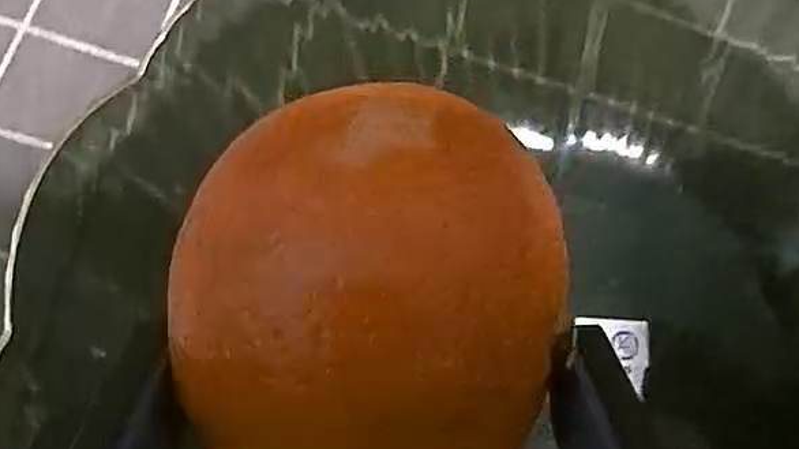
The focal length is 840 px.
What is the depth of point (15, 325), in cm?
14.7
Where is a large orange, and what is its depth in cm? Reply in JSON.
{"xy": [371, 251], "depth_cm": 9.2}
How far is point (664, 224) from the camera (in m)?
0.22
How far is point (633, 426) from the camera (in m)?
0.09
